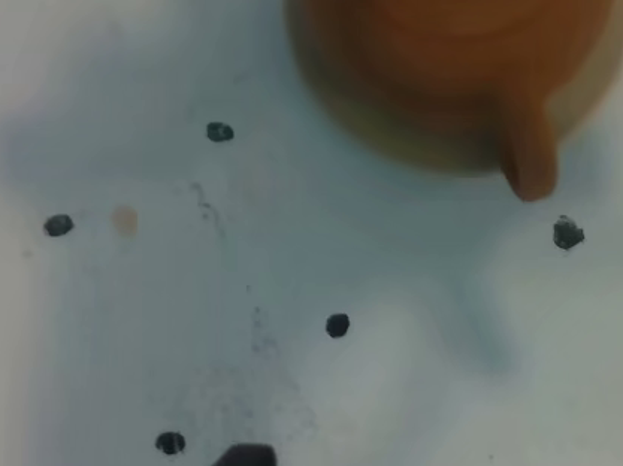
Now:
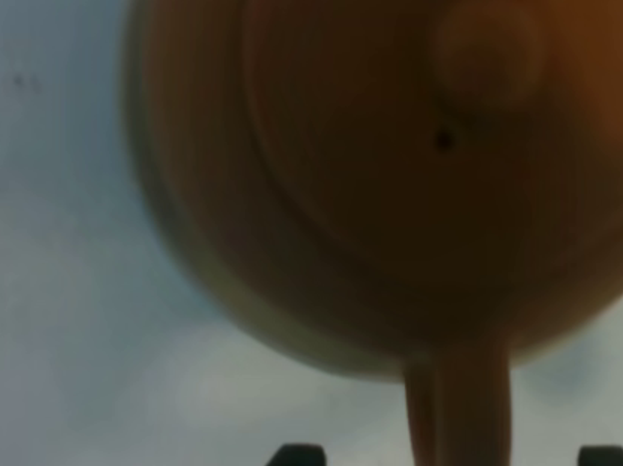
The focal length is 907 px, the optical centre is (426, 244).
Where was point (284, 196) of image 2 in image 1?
[382, 21]
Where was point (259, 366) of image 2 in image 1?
[413, 197]
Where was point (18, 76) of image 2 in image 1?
[235, 75]
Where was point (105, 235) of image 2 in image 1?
[304, 147]
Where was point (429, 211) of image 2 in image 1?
[453, 0]
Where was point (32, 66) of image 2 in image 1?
[240, 67]
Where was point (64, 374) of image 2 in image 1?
[305, 233]
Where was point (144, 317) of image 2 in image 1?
[339, 188]
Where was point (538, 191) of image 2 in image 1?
out of view
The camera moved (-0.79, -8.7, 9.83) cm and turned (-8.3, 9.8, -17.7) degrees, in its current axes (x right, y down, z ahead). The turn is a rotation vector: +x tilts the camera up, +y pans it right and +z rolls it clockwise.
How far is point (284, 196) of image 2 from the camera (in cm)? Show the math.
Same point in image 1: (382, 21)
Lens distortion: small
Without the rotation = (382, 21) rotated by (8.3, -9.8, 17.7) degrees = (316, -156)
Shift in y = -156 - 196 = -352 px
Pixels from centre = -156 - 244 = -400 px
Depth = (focal length * move down - pixels from centre * move ahead) / shift = (907 * (-8.7) - (-400) * 9.83) / (-352) = (-7890.9 - (-3932)) / (-352) = -3958.9 / (-352) = 11.2 cm
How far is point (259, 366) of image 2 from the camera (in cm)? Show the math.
Same point in image 1: (413, 197)
Lens distortion: small
Without the rotation = (413, 197) rotated by (8.3, -9.8, 17.7) degrees = (293, 37)
Shift in y = 37 - 366 = -329 px
Pixels from centre = 37 - 244 = -207 px
Depth = (focal length * move down - pixels from centre * move ahead) / shift = (907 * (-8.7) - (-207) * 9.83) / (-329) = (-7890.9 - (-2034.81)) / (-329) = -5856.09 / (-329) = 17.8 cm
